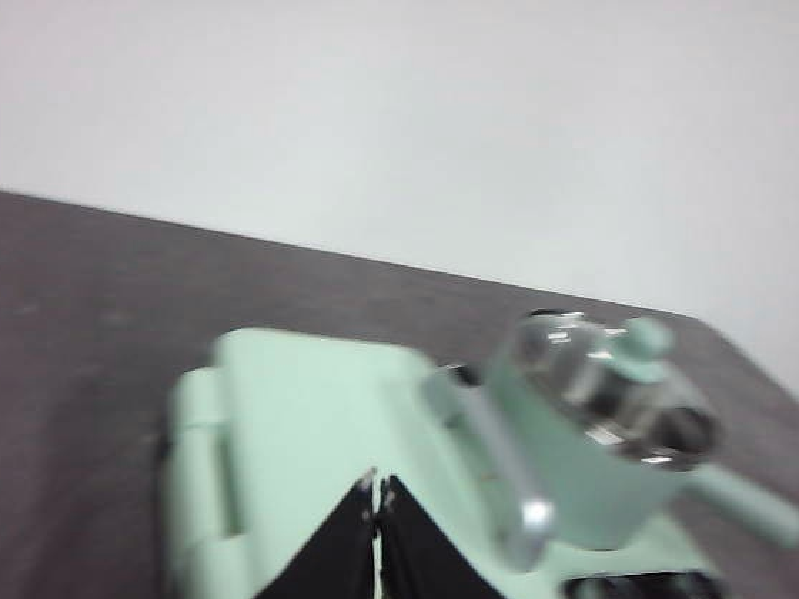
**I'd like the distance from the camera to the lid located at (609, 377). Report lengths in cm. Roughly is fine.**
44 cm

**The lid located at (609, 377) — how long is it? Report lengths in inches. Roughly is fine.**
6 in

